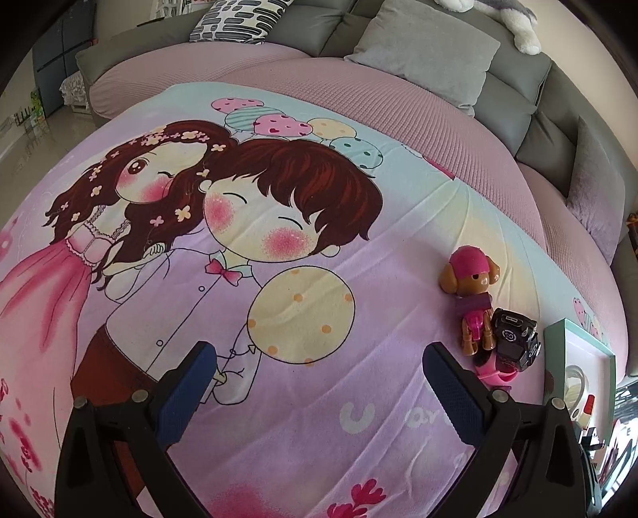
Query: For this image, is pixel (x=147, y=405) less than 41 millimetres away from the camera? Reply YES or NO.
Result: NO
Query: Compute the depth difference, pixel (x=420, y=131) minus pixel (x=374, y=346). (in mm)
Result: 176 millimetres
Query: Which is nearer to the camera, would you say: pixel (x=452, y=257) or pixel (x=413, y=414)?
Result: pixel (x=413, y=414)
Query: How much further away from here is pixel (x=424, y=94) than pixel (x=465, y=289)? (in mm)
Result: 293 millimetres
Query: Pixel (x=374, y=346) to pixel (x=452, y=257), how far? (in mm)
Result: 90 millimetres
Query: distance from pixel (x=147, y=405) to pixel (x=465, y=289)? (in mm)
Result: 192 millimetres
